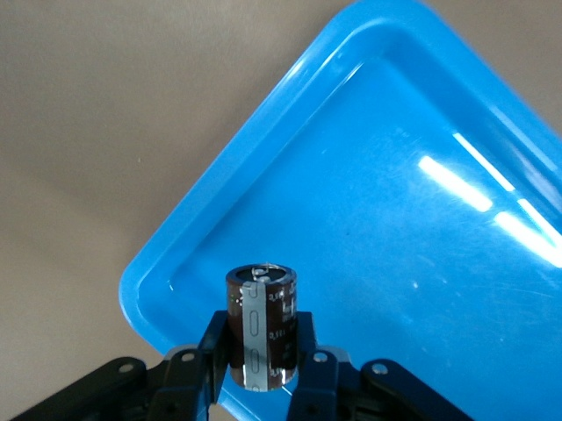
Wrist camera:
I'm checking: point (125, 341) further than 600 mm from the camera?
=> No.
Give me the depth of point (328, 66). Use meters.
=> 0.177 m.
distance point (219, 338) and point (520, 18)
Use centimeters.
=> 22.4 cm.
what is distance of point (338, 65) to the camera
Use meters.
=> 0.183 m.
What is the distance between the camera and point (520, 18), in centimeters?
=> 18.3 cm.
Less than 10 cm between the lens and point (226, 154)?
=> No.
